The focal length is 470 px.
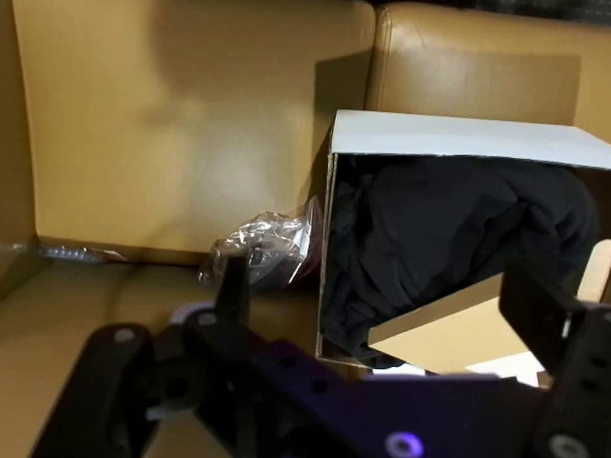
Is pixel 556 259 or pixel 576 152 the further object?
pixel 576 152

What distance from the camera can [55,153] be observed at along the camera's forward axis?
81.0cm

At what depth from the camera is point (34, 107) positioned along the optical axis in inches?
30.85

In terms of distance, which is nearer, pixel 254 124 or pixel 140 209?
pixel 254 124

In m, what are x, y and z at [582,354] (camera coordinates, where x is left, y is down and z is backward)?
(-0.056, 0.026, -0.097)

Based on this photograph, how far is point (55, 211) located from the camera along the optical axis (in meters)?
0.847

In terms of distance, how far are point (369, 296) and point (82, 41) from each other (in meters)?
0.609

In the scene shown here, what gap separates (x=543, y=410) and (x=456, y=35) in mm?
798

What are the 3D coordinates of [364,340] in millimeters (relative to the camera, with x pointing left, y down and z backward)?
(-77, 147, -618)

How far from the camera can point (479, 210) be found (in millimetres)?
521

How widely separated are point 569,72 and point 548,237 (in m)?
0.398

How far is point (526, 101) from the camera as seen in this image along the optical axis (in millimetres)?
794

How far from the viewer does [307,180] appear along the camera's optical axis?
81.7cm

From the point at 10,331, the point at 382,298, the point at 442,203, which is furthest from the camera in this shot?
the point at 10,331

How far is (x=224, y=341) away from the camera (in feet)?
0.348

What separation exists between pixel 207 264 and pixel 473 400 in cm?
78.9

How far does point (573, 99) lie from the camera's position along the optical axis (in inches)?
31.50

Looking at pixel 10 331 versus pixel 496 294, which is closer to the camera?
pixel 496 294

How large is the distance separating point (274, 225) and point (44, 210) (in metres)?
0.427

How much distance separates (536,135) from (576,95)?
20.3 centimetres

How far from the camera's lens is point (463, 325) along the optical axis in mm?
496

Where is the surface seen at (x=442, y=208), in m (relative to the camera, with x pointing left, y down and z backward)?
(-0.150, -0.022, -0.519)

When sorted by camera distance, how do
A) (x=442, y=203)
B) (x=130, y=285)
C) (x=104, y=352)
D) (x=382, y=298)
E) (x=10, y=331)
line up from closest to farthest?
1. (x=104, y=352)
2. (x=442, y=203)
3. (x=382, y=298)
4. (x=10, y=331)
5. (x=130, y=285)
